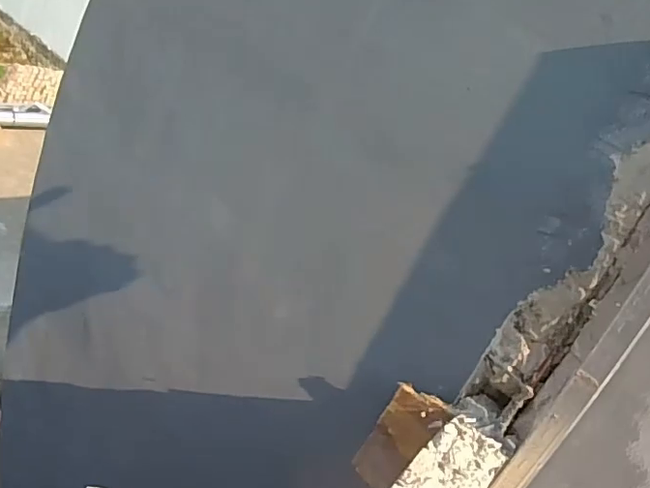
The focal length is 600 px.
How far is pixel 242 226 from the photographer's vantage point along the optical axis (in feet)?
2.669

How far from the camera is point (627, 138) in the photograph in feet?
1.766

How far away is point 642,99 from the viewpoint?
526 millimetres

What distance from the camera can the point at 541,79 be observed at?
0.586 m

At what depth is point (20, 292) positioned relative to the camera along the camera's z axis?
1.152 meters

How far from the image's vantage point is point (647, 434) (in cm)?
54.3

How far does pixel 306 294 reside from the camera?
2.540ft

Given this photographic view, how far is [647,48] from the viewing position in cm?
52.0

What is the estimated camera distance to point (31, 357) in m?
1.148
